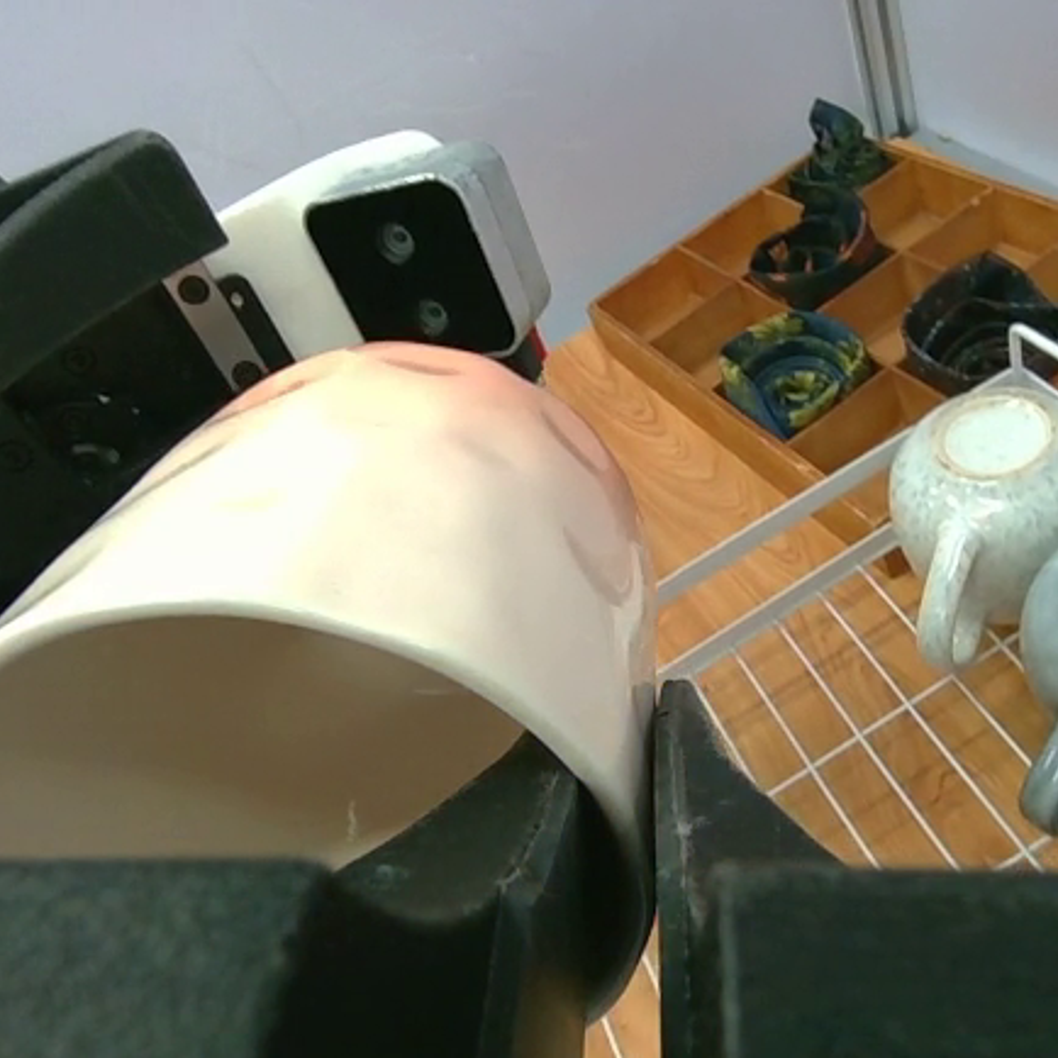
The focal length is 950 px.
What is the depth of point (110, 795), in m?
0.125
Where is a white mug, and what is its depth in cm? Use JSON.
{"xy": [381, 571], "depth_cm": 9.7}
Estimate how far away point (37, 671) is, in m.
0.110
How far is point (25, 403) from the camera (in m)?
0.188
